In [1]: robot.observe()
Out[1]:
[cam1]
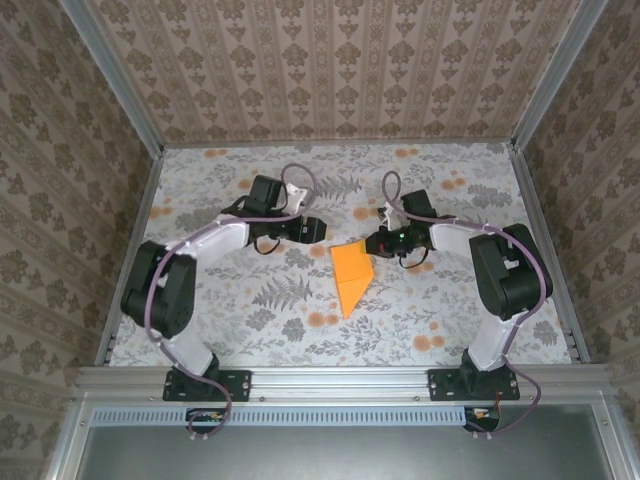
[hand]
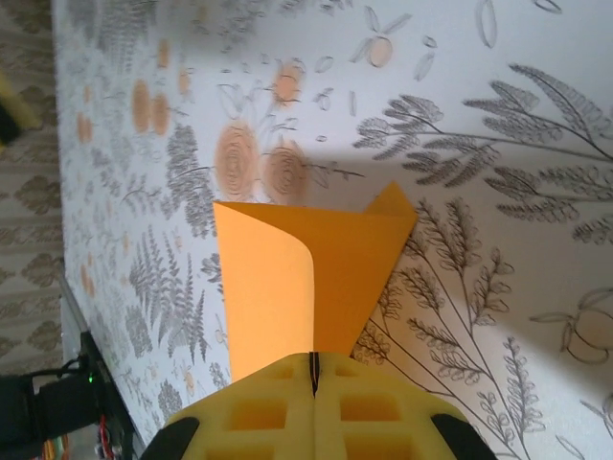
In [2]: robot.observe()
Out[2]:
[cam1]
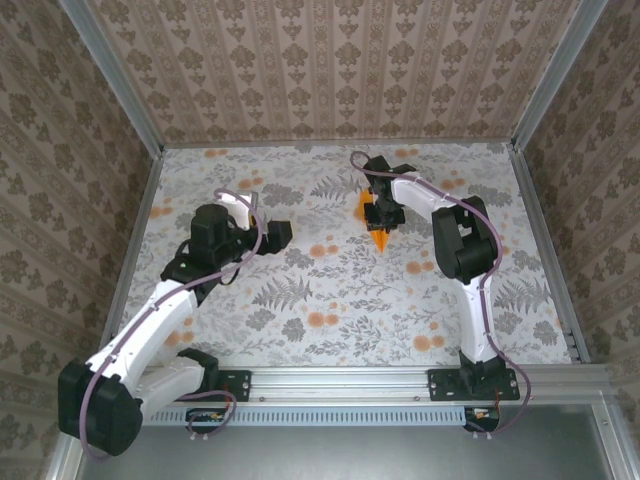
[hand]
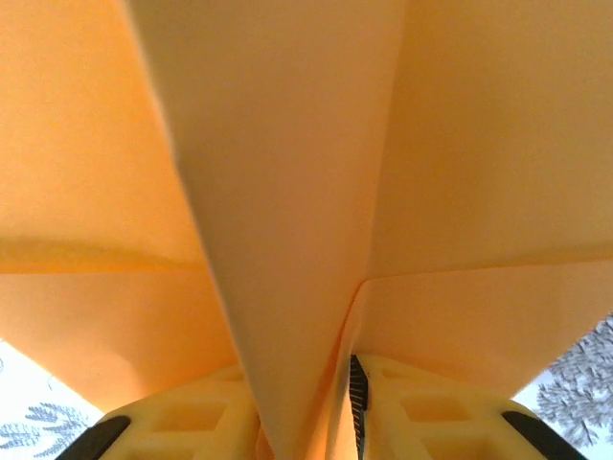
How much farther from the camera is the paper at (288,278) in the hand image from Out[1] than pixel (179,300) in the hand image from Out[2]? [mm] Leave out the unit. 37
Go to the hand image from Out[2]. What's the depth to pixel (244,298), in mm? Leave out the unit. 70
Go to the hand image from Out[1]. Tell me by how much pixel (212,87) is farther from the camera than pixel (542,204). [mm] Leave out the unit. 114
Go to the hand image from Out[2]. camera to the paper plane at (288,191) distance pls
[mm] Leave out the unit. 70
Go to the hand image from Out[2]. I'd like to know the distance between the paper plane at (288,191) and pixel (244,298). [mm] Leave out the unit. 22
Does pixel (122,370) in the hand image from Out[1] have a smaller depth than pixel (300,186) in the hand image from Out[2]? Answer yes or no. no
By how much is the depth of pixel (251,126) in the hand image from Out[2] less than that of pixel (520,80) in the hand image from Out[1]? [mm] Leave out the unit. 27
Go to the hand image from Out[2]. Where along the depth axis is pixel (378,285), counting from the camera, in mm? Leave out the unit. 86
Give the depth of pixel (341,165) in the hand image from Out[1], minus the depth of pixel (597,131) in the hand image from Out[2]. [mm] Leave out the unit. 66
